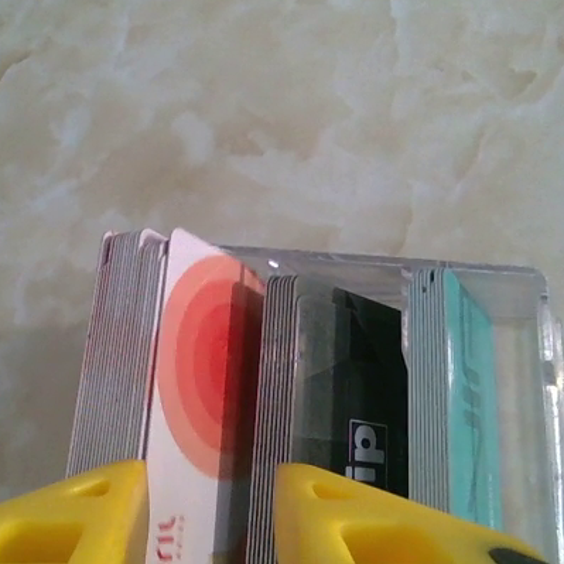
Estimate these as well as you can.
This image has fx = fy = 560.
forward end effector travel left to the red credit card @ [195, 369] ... 3.4 centimeters
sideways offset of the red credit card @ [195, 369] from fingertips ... 0.4 centimeters left
